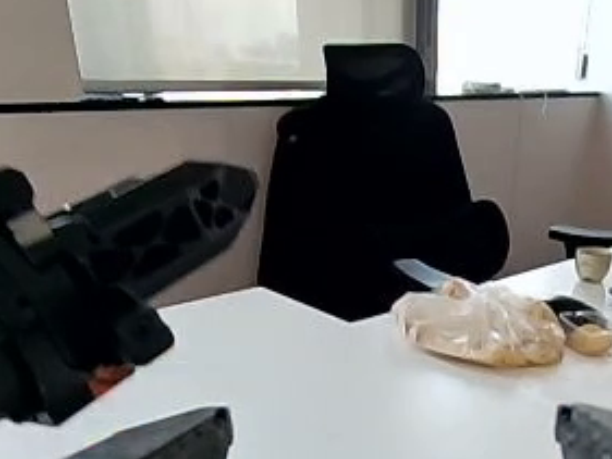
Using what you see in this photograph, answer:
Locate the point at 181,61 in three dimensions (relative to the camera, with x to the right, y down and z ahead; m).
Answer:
(-0.268, -0.362, 1.699)

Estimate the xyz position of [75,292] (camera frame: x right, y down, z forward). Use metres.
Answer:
(-0.059, 0.018, 0.186)

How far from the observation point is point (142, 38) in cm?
164.9

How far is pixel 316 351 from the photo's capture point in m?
0.734

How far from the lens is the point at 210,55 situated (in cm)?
173.5

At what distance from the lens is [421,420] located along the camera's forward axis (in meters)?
0.565

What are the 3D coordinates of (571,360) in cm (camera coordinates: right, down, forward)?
(28.5, 13.5, 67.4)

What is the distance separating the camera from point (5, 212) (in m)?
0.187

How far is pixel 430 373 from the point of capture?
0.662 meters

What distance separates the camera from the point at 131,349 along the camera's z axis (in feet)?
0.583

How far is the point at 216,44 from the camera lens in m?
1.743

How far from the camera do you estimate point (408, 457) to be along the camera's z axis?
0.505 m
